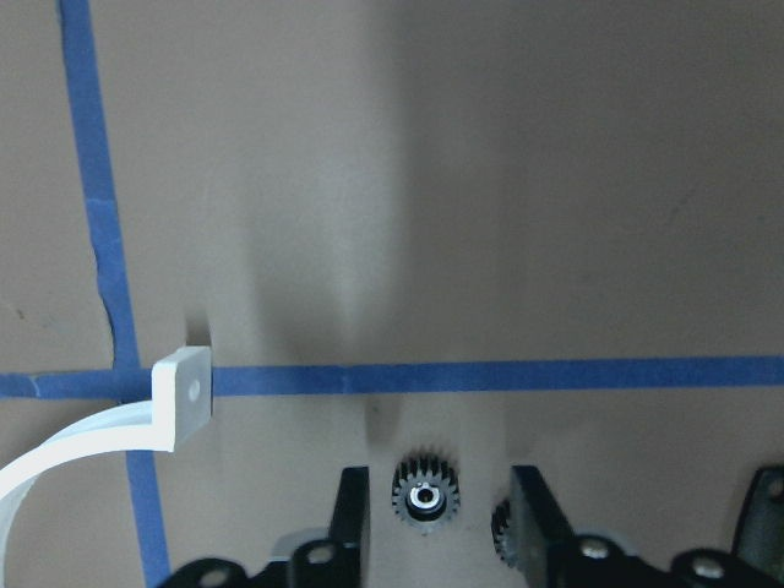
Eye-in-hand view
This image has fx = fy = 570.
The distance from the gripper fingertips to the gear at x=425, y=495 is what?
3.2 centimeters.
